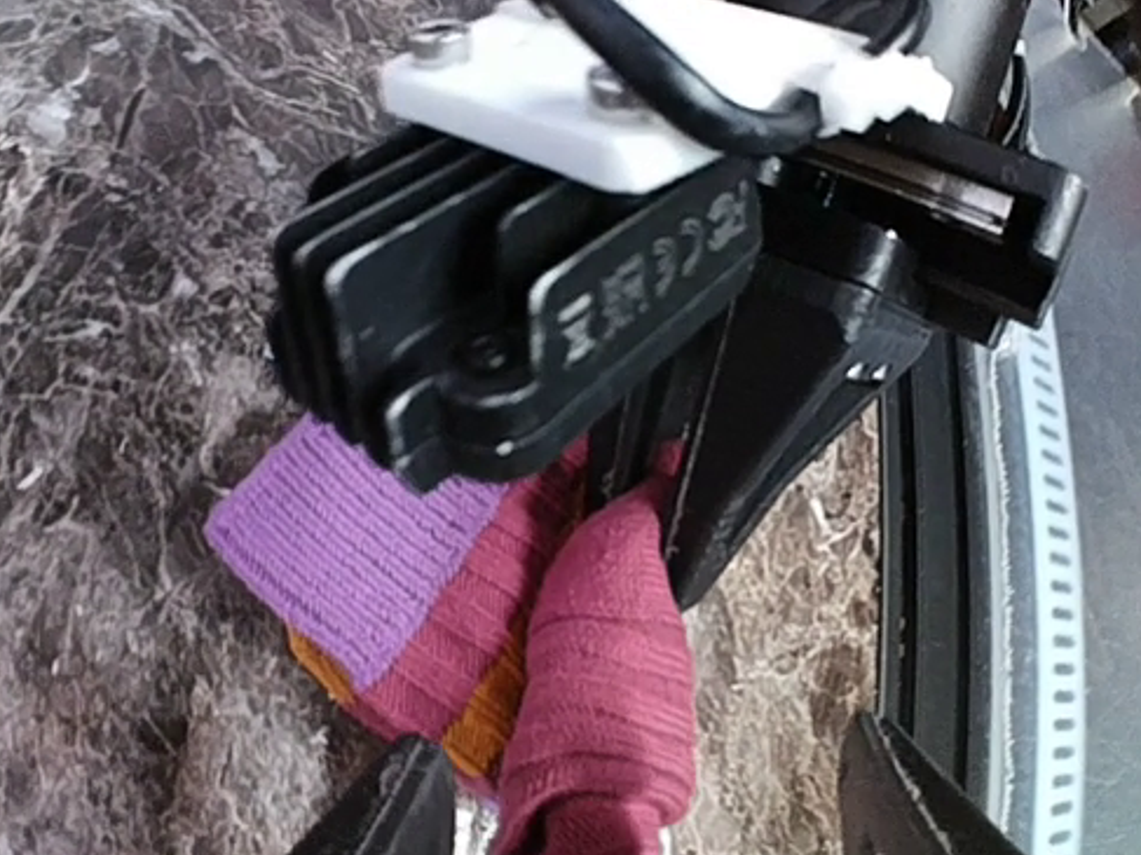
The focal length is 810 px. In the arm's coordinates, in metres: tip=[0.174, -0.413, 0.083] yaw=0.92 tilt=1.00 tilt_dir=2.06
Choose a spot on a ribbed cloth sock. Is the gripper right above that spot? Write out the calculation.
Ribbed cloth sock: at (598, 760)
Going straight down, the gripper lands at: (550, 750)
Offset right in the picture ≈ 0.007 m
Offset up in the picture ≈ -0.001 m
Picture right, in the arm's axes = (cos(yaw), sin(yaw)) = (cos(0.92), sin(0.92)) = (0.606, 0.796)
Picture up, in the arm's axes = (-sin(yaw), cos(yaw)) = (-0.796, 0.606)
Move = offset right * picture right + offset up * picture up = 0.007 * (0.606, 0.796) + (-0.001) * (-0.796, 0.606) = (0.005, 0.005) m
Goal = tip + move = (0.174, -0.413) + (0.005, 0.005) = (0.179, -0.408) m
Distance to move = sqrt(0.005^2 + 0.005^2) = 0.007 m
Lined up (within 0.02 m)? 0.007 < 0.02, so yes
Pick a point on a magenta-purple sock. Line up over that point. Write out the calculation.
Magenta-purple sock: at (345, 549)
Going straight down, the gripper lands at: (550, 750)
Offset right in the picture ≈ -0.027 m
Offset up in the picture ≈ 0.032 m
Picture right, in the arm's axes = (cos(yaw), sin(yaw)) = (cos(0.92), sin(0.92)) = (0.606, 0.796)
Picture up, in the arm's axes = (-sin(yaw), cos(yaw)) = (-0.796, 0.606)
Move = offset right * picture right + offset up * picture up = -0.027 * (0.606, 0.796) + 0.032 * (-0.796, 0.606) = (-0.042, -0.002) m
Goal = tip + move = (0.174, -0.413) + (-0.042, -0.002) = (0.132, -0.415) m
Distance to move = sqrt((-0.042)^2 + (-0.002)^2) = 0.042 m
Already lined up (within 0.02 m)? 0.042 >= 0.02, so no
